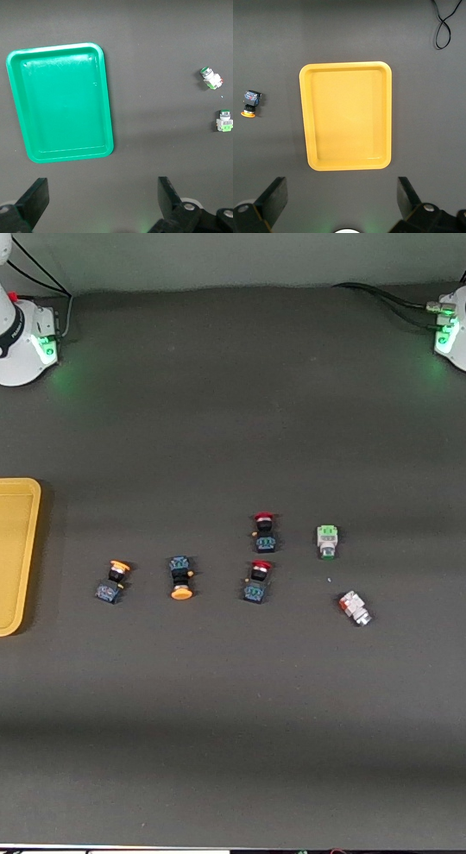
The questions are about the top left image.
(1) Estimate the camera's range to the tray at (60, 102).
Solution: 22.0 inches
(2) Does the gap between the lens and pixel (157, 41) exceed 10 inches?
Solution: yes
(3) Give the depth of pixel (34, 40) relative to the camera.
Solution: 20.3 inches
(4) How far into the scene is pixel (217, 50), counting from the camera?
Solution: 21.0 inches
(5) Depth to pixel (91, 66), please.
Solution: 21.1 inches
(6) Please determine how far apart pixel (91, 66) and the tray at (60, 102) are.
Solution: 5.5 inches
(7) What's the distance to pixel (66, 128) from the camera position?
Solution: 22.8 inches
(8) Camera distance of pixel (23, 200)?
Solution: 4.6 inches
